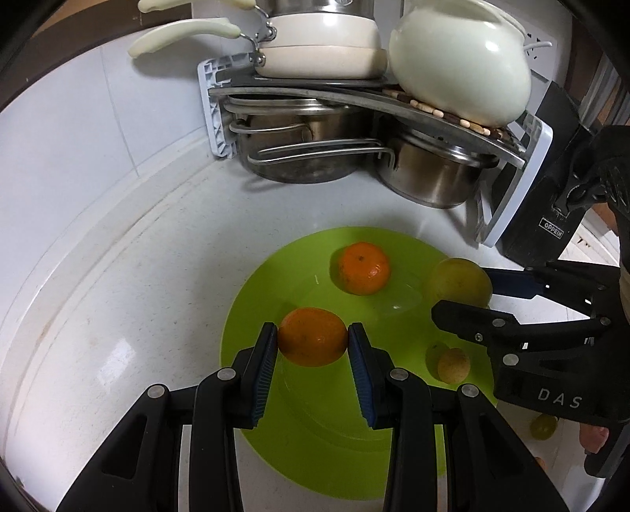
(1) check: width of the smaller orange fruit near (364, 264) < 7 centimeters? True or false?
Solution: true
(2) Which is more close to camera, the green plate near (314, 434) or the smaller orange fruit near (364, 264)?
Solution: green plate
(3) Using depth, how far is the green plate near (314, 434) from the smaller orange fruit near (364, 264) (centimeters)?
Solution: 12.5
